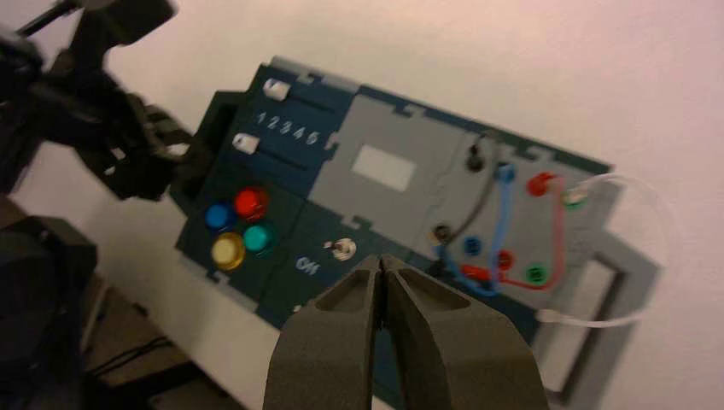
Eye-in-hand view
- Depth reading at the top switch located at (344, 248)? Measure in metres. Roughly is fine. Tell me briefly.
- 0.29 m, roughly.
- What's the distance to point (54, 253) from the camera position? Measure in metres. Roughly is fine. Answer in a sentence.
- It's roughly 0.36 m from the lens.
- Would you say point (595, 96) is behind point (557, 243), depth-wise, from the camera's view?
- yes
